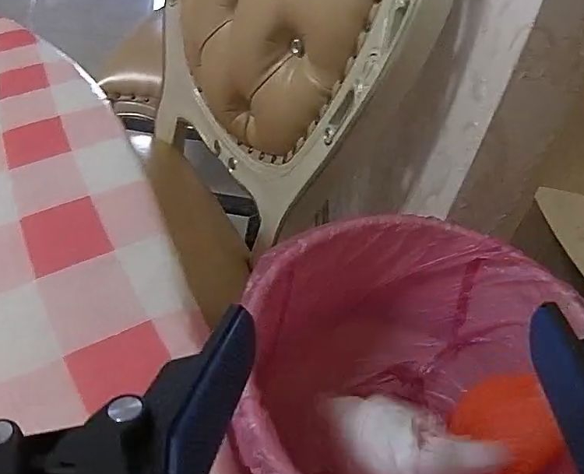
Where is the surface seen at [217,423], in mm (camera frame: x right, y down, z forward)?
(-17, 38, 93)

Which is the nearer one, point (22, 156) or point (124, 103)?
point (22, 156)

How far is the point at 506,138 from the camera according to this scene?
364 millimetres

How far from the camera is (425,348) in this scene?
407 mm

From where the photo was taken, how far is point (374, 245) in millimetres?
334

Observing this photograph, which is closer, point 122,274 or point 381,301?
point 122,274

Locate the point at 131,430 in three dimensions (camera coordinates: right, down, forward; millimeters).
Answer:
(-30, 34, 78)

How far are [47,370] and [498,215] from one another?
388mm

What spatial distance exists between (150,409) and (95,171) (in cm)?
29.5

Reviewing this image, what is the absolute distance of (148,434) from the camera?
3.16 inches

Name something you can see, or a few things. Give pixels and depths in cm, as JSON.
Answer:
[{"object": "checked table", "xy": [5, 178], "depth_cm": 31.9}]

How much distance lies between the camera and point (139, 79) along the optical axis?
3.373ft

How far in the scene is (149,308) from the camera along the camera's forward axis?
10.53 inches

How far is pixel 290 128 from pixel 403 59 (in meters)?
0.183

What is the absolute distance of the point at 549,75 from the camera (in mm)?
317

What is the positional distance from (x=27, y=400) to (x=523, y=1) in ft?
1.391

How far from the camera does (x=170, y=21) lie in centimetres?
73.1

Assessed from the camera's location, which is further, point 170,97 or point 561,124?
point 170,97
